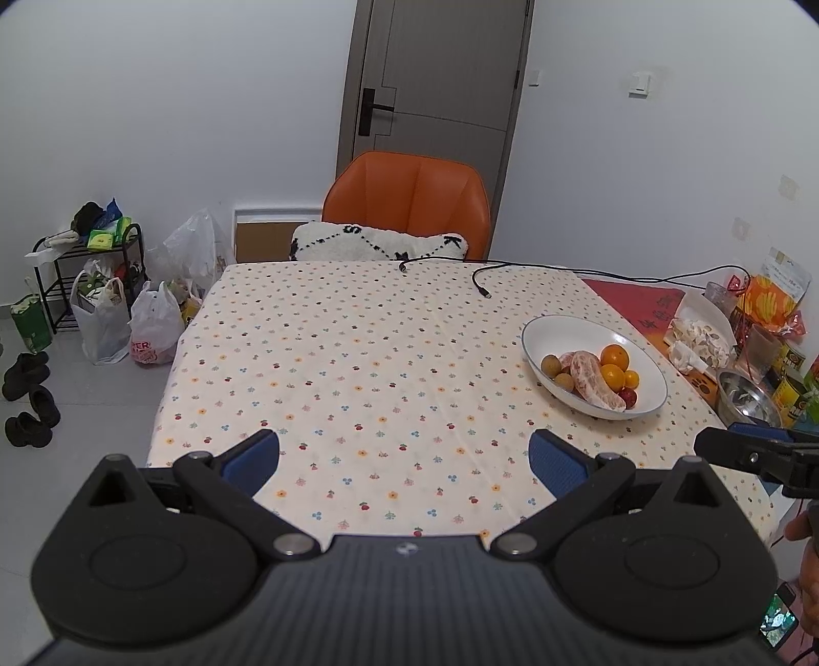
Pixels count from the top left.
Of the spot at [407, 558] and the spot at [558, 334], the spot at [407, 558] is higher.
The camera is 26.5 centimetres above the tabletop.
